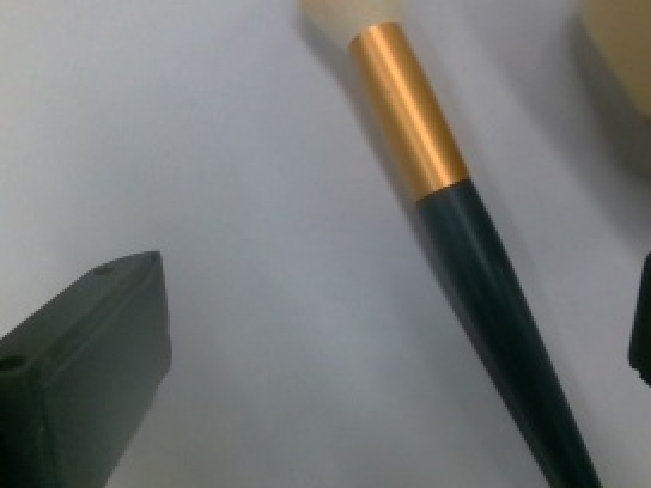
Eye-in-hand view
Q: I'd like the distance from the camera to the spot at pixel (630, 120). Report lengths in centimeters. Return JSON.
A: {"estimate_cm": 14.4}
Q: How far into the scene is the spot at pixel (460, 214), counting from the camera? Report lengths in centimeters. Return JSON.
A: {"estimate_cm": 12.9}
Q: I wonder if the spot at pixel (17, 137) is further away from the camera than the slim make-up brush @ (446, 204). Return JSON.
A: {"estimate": true}
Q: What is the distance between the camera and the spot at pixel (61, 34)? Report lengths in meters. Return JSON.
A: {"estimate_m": 0.160}
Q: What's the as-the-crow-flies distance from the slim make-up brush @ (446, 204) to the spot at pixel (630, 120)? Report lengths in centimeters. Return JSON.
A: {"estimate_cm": 6.4}
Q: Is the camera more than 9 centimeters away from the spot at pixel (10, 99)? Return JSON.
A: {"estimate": true}
